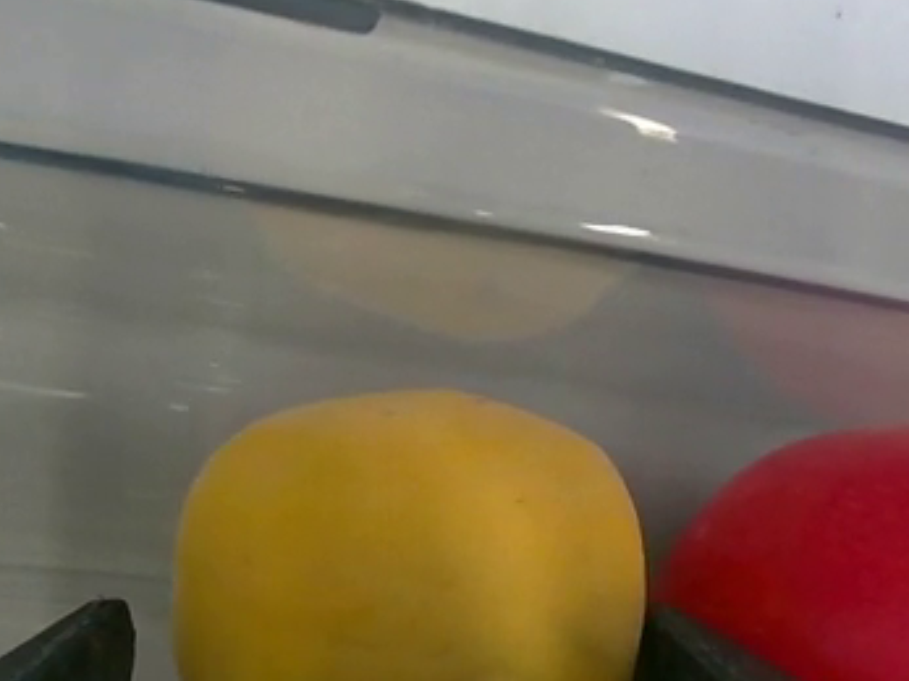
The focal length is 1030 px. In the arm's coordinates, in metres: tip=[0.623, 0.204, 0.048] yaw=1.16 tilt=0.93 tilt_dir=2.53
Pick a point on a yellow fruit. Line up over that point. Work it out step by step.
Yellow fruit: at (409, 567)
Where the gripper would land: (375, 626)
Offset right in the image ≈ -0.004 m
Offset up in the image ≈ 0.009 m
Image right, in the arm's axes = (cos(yaw), sin(yaw)) = (cos(1.16), sin(1.16)) = (0.399, 0.917)
Image up, in the arm's axes = (-sin(yaw), cos(yaw)) = (-0.917, 0.399)
Move = offset right · image right + offset up · image up = -0.004 · (0.399, 0.917) + 0.009 · (-0.917, 0.399) = (-0.010, 0.000) m
Goal = tip + move = (0.623, 0.204) + (-0.010, 0.000) = (0.613, 0.204) m
Length of the move = √((-0.010)² + 0.000²) = 0.010 m
Lined up to begin with (within 0.02 m)? 0.010 < 0.02, so yes
